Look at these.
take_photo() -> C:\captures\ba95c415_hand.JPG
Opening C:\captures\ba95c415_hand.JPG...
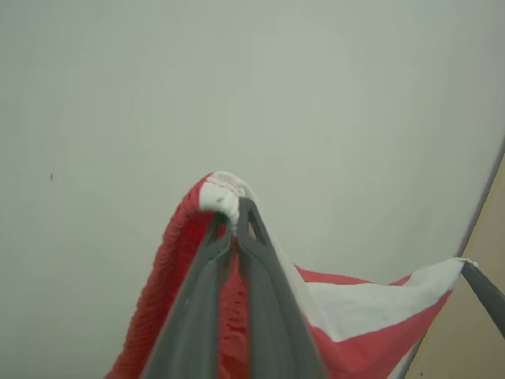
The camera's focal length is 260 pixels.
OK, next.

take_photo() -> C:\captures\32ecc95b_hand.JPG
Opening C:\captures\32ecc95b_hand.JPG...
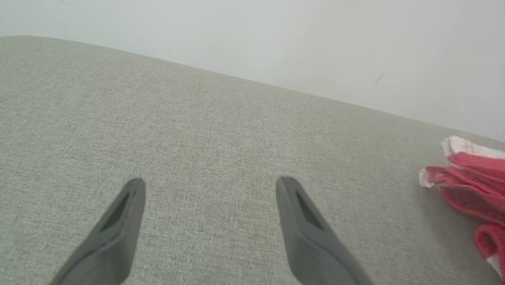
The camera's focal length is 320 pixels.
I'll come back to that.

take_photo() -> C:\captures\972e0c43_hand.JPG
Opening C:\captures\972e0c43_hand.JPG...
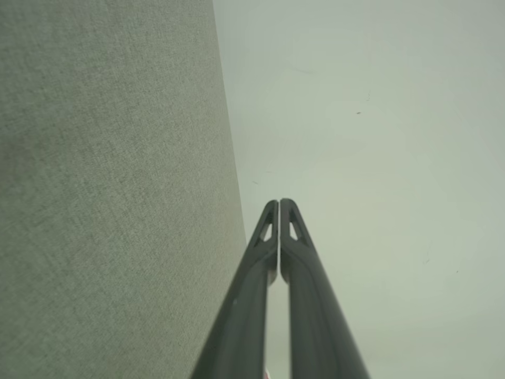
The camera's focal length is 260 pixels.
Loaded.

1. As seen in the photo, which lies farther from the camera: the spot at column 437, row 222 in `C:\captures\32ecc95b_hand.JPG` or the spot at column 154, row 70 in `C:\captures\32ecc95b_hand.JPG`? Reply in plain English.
The spot at column 154, row 70 in `C:\captures\32ecc95b_hand.JPG`, by depth.
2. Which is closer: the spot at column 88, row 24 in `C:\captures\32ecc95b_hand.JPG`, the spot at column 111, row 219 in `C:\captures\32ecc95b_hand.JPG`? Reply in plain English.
Going with the spot at column 111, row 219 in `C:\captures\32ecc95b_hand.JPG`.
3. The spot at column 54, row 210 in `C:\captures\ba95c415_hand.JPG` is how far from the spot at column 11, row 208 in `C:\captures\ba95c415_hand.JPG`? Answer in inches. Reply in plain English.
The distance is about 2.1 inches.
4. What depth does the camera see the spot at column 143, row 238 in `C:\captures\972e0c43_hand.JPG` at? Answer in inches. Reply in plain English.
Close to 8.9 inches.
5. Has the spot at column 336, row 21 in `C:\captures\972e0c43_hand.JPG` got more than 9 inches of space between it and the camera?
Yes
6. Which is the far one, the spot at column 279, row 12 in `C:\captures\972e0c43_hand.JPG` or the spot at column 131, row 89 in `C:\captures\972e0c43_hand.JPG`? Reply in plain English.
The spot at column 279, row 12 in `C:\captures\972e0c43_hand.JPG`, by depth.
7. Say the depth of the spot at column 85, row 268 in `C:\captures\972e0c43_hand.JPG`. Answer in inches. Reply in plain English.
It's 6.7 inches away.
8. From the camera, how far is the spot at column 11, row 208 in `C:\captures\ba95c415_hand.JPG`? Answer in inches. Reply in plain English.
The depth is 12.4 inches.
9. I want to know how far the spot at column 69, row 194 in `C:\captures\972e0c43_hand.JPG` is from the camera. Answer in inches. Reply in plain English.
I'd say 6.4 inches.
